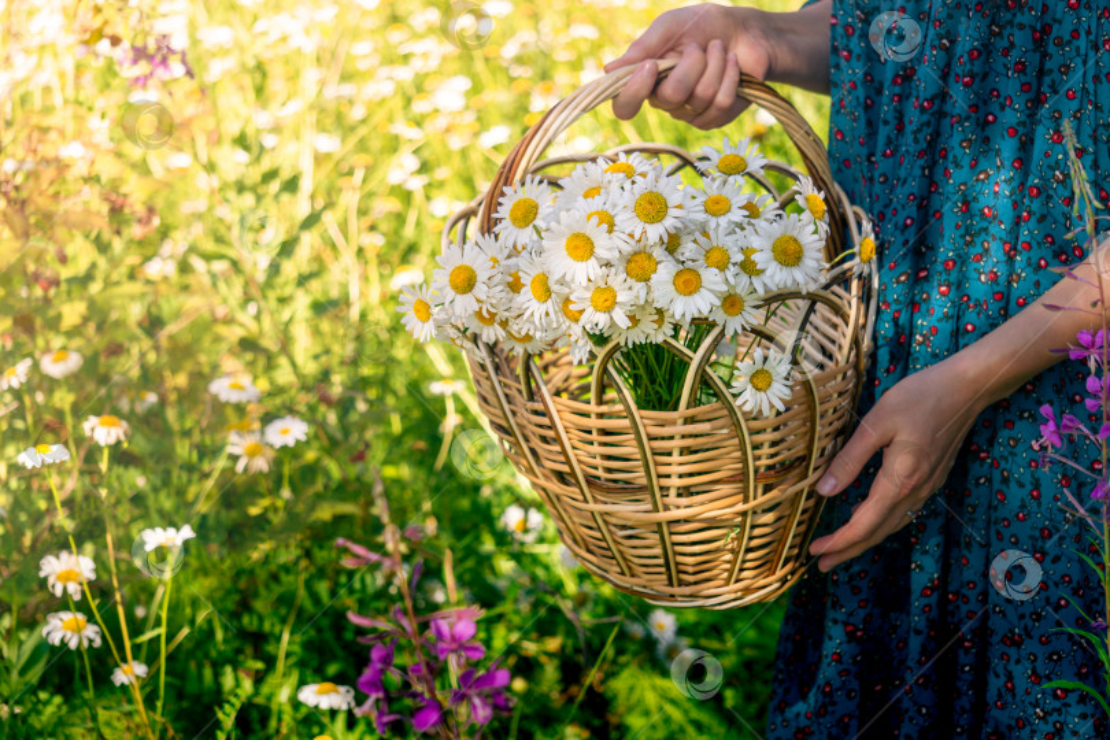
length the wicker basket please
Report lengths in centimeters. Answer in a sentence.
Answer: Measured end to end, the wicker basket is approximately 37 cm.
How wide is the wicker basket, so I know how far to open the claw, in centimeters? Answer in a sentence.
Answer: The wicker basket has a width of 25 cm.
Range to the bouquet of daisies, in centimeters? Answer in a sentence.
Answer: The bouquet of daisies sits 89 cm from the camera.
